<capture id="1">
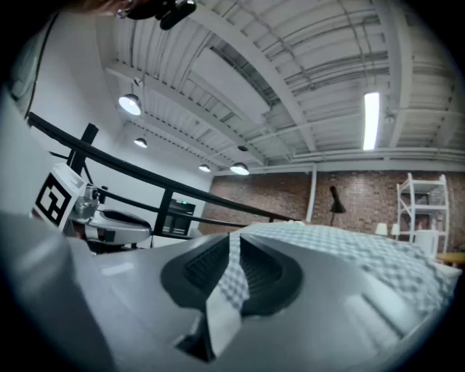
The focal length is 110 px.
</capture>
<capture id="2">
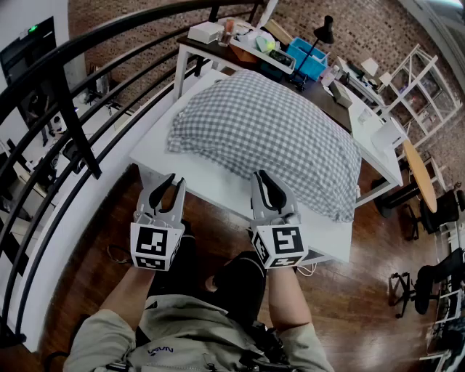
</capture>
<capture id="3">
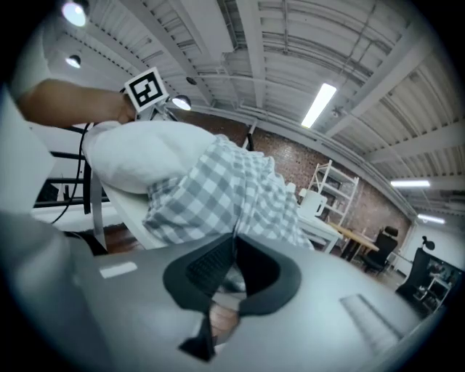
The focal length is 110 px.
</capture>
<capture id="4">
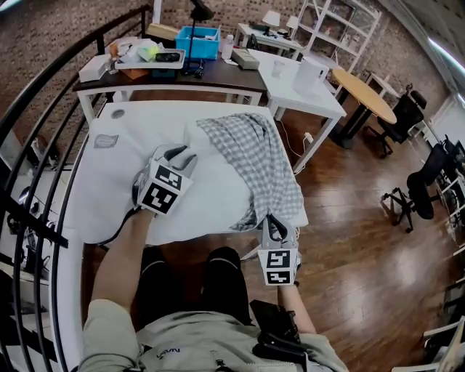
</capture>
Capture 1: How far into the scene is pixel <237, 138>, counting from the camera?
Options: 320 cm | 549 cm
320 cm
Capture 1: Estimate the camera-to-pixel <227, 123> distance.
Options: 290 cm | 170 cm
290 cm
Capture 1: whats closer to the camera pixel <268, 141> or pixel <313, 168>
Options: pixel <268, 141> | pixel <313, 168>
pixel <313, 168>
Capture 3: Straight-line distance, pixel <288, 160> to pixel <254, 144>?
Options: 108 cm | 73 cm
108 cm
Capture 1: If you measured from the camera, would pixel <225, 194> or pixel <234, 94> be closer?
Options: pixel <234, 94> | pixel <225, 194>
pixel <234, 94>
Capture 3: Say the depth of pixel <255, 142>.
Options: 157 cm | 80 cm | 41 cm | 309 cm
309 cm
